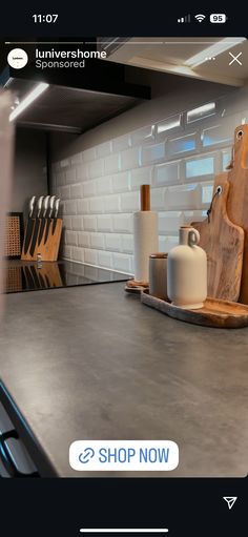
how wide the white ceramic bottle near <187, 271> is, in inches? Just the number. 3.9
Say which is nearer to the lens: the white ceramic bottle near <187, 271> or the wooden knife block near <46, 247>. white ceramic bottle
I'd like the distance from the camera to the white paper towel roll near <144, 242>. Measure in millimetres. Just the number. 1863
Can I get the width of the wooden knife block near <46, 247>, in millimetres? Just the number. 201
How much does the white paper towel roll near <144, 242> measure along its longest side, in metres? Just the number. 0.217
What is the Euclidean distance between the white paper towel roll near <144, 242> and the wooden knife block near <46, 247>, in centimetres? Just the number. 132.2
